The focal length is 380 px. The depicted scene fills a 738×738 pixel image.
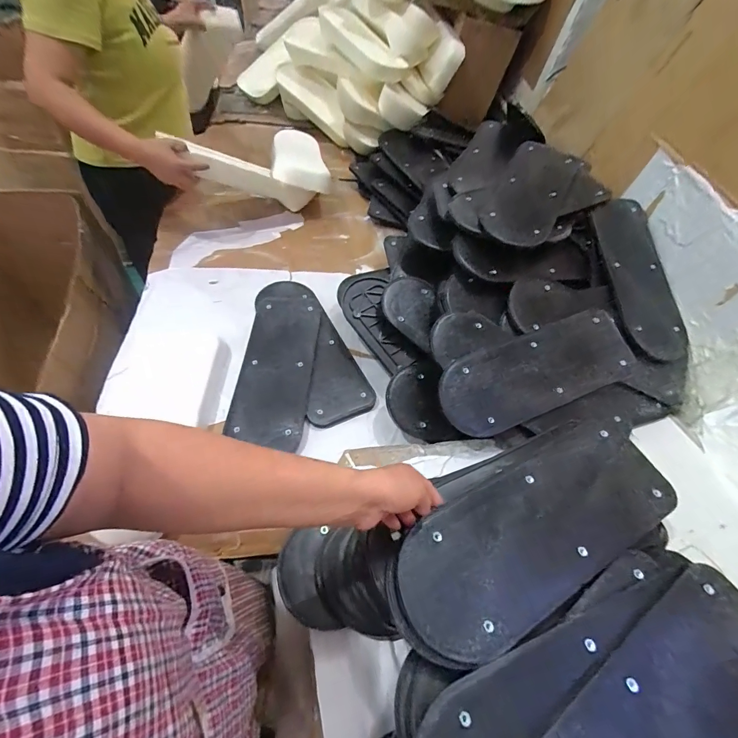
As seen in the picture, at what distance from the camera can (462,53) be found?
4.325 ft

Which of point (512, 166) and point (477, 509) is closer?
point (477, 509)

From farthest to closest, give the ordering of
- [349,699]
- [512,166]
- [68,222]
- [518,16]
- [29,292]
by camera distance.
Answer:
[518,16]
[29,292]
[68,222]
[512,166]
[349,699]

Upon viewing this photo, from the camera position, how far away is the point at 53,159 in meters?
1.440

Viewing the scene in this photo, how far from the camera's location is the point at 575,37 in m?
1.255

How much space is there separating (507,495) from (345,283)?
585mm

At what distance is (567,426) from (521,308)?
27.2 centimetres

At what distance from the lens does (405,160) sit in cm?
121.9

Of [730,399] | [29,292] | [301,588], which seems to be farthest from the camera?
[29,292]

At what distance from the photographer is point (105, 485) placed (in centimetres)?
27.4

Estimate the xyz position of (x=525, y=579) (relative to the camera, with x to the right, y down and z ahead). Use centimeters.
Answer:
(18.2, 24.5, 44.0)

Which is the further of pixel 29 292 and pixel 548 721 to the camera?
pixel 29 292

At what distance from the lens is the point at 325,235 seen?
112.8cm

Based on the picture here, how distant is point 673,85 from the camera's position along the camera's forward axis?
888mm

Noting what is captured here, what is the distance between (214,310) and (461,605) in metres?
0.783

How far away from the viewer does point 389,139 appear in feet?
4.241

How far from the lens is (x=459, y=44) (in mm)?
1307

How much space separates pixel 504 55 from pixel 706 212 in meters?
0.987

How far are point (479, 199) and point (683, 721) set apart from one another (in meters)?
0.879

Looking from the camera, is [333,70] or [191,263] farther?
[333,70]

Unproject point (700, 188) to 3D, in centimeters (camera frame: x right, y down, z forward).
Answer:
(72.3, -39.5, 82.3)

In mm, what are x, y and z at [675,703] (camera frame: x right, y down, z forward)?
(300, 328, 369)

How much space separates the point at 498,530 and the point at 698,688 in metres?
0.228
